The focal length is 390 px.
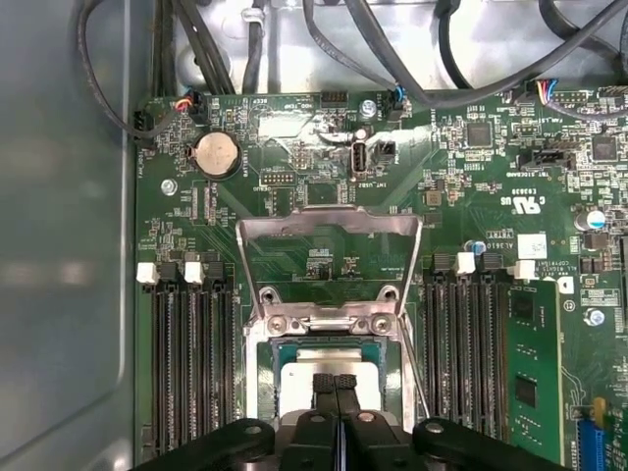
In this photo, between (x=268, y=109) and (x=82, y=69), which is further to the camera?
(x=268, y=109)

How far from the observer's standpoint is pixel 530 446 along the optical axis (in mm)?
154

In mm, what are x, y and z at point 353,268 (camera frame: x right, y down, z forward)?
(19, 13, 180)

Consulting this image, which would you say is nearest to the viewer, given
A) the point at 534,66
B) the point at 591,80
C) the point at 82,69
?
the point at 82,69

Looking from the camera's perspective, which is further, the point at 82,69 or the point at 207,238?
the point at 207,238

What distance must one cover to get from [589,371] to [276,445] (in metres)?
0.153

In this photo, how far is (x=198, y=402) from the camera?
0.176 m

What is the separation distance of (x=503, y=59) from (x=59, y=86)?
200 mm

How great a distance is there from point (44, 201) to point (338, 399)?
0.391 ft

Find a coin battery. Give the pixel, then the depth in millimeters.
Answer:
(218, 155), 178 millimeters

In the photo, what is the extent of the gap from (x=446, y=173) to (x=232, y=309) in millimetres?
118

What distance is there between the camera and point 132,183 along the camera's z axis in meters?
0.183

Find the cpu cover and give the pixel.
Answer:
(328, 224)

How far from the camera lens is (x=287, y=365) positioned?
0.161m

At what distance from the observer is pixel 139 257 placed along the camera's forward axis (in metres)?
0.182

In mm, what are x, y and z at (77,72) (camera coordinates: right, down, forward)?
(-88, -63, 145)

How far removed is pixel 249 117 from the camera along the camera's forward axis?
0.606 feet

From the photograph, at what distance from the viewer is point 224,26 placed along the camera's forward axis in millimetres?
206

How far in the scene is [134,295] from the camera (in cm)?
18.0
